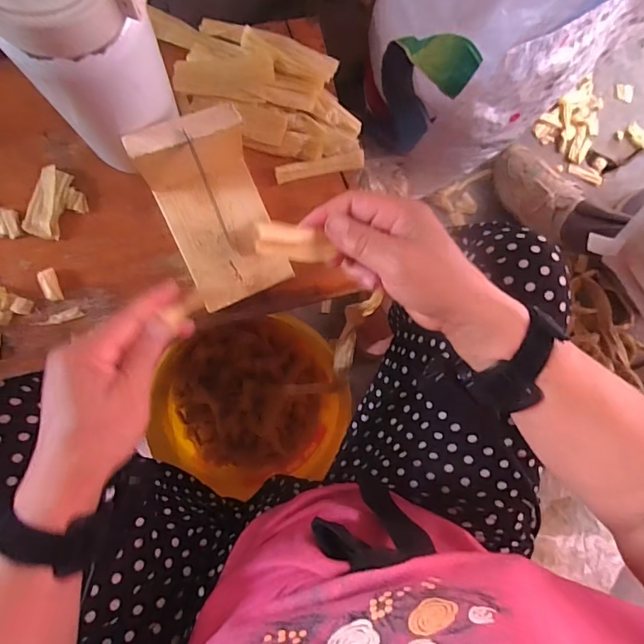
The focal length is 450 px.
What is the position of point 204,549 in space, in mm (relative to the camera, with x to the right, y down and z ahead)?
(-105, 203, 404)

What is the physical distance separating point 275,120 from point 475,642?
0.365 metres

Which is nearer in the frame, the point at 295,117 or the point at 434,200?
the point at 295,117

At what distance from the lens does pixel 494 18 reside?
443mm

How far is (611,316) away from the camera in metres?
0.872

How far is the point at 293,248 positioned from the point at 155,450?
1.477 feet

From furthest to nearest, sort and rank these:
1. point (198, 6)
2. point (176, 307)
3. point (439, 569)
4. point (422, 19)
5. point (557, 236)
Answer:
1. point (557, 236)
2. point (198, 6)
3. point (422, 19)
4. point (176, 307)
5. point (439, 569)

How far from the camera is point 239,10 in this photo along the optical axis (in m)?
0.766

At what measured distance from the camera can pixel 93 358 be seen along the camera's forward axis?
0.882ft

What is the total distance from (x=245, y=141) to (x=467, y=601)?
346 mm

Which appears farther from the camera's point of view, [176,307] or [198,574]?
[198,574]

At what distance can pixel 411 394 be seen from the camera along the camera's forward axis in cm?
43.6

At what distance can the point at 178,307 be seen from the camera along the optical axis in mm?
318

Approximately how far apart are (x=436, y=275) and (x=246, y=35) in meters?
0.256

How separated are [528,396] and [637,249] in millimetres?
419

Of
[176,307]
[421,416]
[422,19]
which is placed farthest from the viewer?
[422,19]

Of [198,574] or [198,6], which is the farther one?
[198,6]

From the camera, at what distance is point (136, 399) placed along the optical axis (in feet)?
0.903

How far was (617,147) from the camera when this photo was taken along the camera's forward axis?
95.4 cm

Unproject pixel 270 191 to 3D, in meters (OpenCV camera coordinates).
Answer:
(-0.043, -0.110, 0.377)

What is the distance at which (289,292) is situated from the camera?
37.9 cm

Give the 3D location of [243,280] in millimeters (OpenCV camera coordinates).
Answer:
(-63, -33, 359)

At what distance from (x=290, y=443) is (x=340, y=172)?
0.430 metres
